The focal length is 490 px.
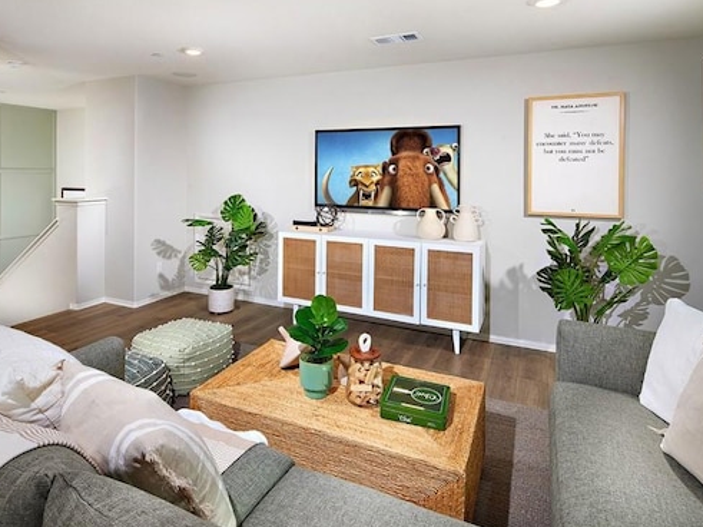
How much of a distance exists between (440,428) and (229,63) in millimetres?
3635

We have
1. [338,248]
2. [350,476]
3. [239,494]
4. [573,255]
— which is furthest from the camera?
[338,248]

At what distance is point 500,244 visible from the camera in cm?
409

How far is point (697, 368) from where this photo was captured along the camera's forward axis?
1596mm

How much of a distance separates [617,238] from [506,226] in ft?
2.93

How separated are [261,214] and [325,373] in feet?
10.9

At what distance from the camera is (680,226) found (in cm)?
362

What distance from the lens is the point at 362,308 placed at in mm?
4135

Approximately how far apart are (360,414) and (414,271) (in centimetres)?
212

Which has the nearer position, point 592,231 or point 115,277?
point 592,231

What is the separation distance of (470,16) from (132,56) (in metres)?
2.70

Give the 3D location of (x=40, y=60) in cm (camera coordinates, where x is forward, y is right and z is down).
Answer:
(398, -263, -172)

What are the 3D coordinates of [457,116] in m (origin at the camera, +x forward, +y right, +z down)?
(4.13, 0.88, -1.22)

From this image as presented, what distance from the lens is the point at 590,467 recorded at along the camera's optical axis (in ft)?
5.03

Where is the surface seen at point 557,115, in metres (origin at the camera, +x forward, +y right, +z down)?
(3.80, 1.56, -1.13)

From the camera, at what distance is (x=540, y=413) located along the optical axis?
9.42 feet

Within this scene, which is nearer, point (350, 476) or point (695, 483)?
point (695, 483)

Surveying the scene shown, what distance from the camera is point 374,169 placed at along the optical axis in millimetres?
4457

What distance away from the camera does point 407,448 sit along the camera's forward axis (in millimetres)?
1690

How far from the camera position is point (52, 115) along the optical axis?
6.87m

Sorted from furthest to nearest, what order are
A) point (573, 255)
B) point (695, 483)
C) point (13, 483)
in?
point (573, 255)
point (695, 483)
point (13, 483)

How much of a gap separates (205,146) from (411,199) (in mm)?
2458
